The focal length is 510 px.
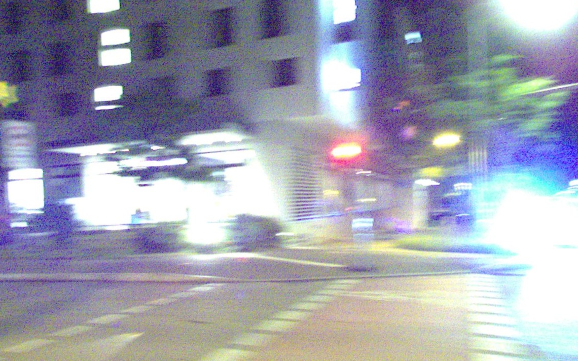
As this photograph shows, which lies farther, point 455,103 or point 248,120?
point 455,103

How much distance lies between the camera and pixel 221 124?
21.1 m

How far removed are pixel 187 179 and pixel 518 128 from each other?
1882cm

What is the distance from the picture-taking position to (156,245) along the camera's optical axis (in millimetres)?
13863

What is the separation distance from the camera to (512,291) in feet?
28.6

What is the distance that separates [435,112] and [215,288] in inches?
794

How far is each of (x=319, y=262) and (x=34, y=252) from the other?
9.52 meters

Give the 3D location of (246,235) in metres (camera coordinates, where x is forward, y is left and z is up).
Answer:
(15.11, 1.30, -1.60)

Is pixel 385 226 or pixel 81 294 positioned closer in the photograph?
pixel 81 294

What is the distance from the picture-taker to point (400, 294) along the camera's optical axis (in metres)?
8.43

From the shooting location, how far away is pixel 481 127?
83.6ft

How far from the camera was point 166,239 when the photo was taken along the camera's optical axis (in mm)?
14001

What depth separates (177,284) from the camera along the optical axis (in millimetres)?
10243

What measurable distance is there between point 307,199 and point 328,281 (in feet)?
55.3

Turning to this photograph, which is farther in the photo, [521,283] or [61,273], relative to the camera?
[61,273]

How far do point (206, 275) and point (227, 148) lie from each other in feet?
45.6

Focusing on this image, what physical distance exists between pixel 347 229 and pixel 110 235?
18.3 m

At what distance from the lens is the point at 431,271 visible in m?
11.5

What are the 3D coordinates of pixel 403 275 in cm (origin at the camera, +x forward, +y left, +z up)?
(1090, -243, -198)

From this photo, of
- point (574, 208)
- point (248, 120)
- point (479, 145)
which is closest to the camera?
point (248, 120)

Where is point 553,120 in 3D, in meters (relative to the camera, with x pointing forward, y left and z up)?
(28.79, -14.30, 3.11)

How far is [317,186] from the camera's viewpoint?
28.7 m

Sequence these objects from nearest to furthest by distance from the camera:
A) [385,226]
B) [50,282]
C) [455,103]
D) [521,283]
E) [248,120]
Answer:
[521,283], [50,282], [248,120], [455,103], [385,226]
